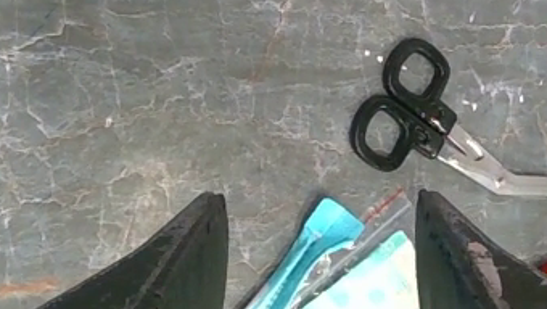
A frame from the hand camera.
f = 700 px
- What's the z-distance of the scissors near (415, 110) from the camera?
a. 317 mm b. 177 mm
- a
- What's the range from the camera to the point at (216, 55)?
a. 491 mm b. 278 mm c. 868 mm d. 1534 mm
- b
- Let me know the depth of the point at (314, 44).
a. 295 mm b. 149 mm
- a
- Find the distance between the point at (306, 90) and the camera.
a. 170 mm b. 297 mm
- b
- What's the straight distance from the scissors near (415, 110) over to the point at (364, 203)?
a. 106 mm b. 23 mm c. 49 mm d. 228 mm
- c
